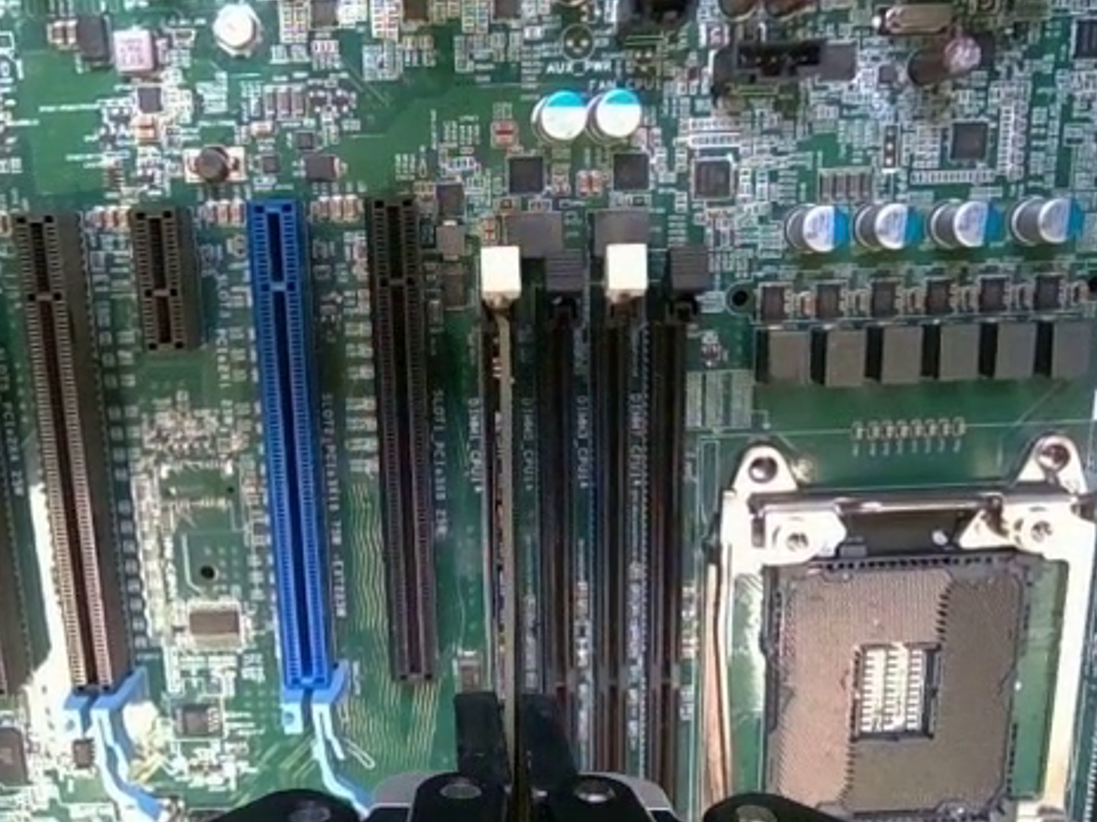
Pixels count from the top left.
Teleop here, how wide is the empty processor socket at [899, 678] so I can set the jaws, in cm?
Roughly 4.9 centimetres.
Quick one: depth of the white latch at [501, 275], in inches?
It's 6.0 inches away.
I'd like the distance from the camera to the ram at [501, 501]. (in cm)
17.6 centimetres.
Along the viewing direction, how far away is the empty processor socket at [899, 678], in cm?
Roughly 18.6 centimetres from the viewpoint.
